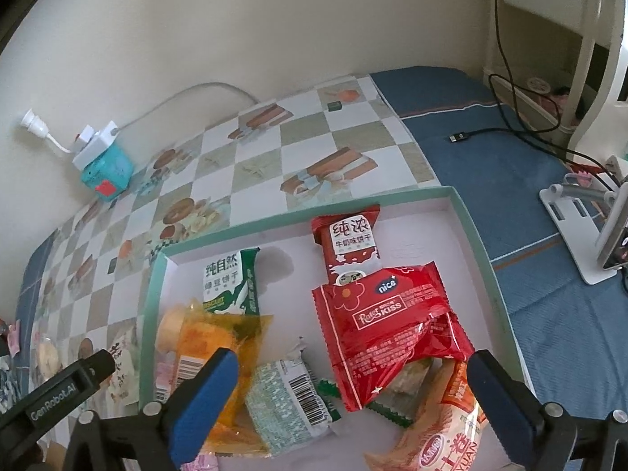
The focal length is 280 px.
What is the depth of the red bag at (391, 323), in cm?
15.0
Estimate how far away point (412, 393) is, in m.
0.162
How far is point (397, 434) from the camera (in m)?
0.161
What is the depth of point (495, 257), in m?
0.213
